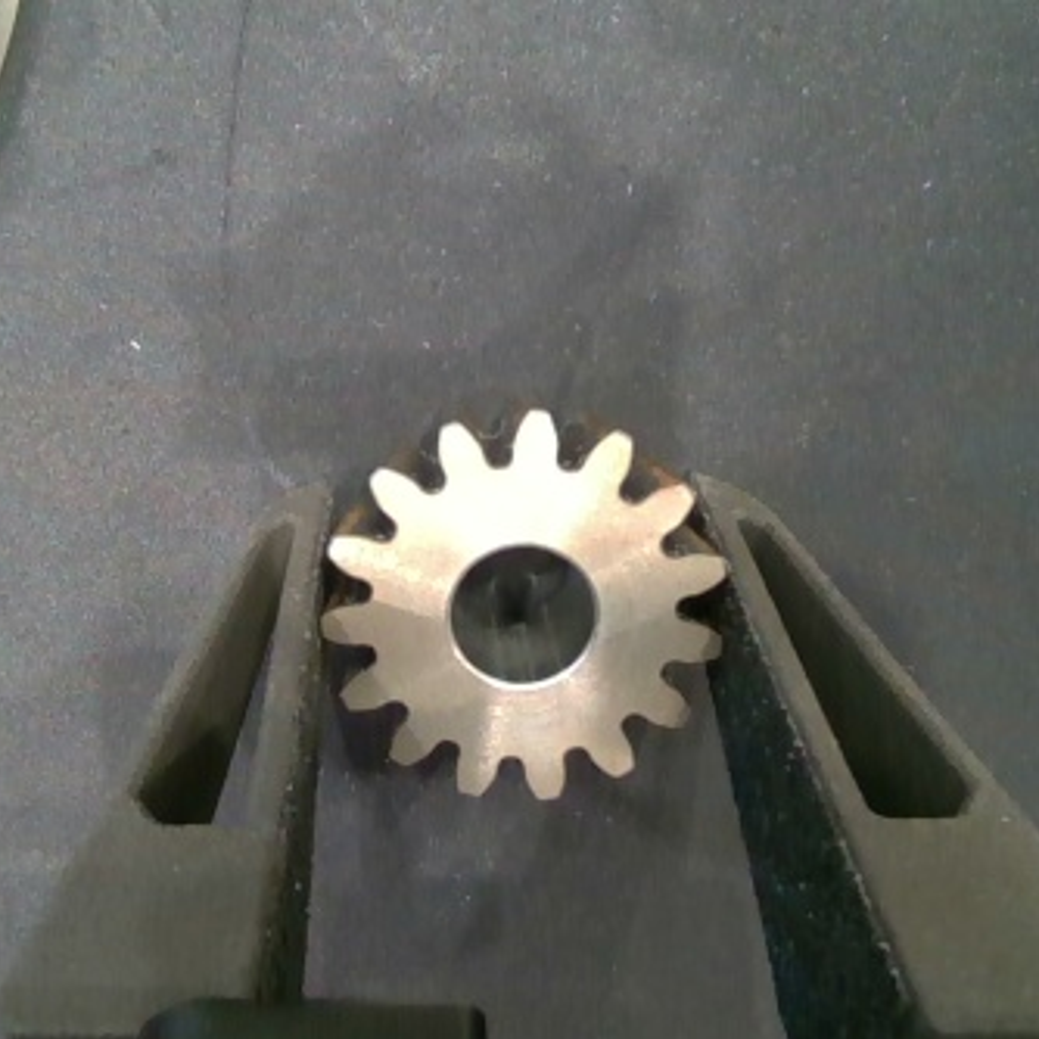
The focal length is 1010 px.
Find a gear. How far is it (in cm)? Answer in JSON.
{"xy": [527, 633], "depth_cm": 11.6}
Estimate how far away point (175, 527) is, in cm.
12.7
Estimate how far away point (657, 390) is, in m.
0.119
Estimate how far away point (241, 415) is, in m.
0.123
